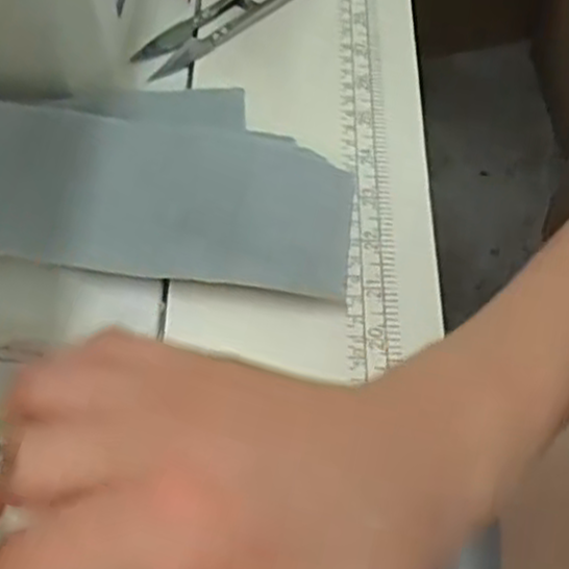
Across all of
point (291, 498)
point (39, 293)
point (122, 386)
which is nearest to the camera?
point (291, 498)

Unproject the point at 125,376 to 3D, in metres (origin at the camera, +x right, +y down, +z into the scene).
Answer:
(-0.045, 0.026, 0.247)

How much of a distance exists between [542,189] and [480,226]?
0.398 ft

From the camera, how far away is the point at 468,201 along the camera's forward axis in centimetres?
117.9

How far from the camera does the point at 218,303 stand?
0.36m

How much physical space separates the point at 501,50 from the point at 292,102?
104.5 centimetres

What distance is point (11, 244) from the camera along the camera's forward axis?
36.1 cm

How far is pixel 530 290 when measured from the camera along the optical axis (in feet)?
1.00

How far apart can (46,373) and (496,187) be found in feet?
3.37

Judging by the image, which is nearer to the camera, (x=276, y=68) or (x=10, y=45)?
(x=10, y=45)

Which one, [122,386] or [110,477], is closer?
[110,477]

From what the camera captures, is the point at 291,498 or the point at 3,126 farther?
the point at 3,126

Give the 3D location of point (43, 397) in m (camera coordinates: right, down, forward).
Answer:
(-0.067, 0.031, 0.241)

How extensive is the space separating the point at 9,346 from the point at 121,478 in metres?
0.15

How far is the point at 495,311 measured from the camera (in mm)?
295

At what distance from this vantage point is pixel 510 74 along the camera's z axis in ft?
4.62

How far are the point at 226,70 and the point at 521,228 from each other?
823 mm

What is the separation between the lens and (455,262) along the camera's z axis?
116.2cm

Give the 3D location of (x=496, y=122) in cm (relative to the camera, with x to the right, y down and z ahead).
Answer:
(31.8, -24.3, 120.4)

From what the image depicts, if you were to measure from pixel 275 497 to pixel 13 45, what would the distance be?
10.29 inches

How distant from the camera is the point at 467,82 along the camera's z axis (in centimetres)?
127.8

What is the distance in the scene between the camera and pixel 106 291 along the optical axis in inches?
14.39

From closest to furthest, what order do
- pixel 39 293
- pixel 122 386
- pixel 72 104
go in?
pixel 122 386 → pixel 39 293 → pixel 72 104
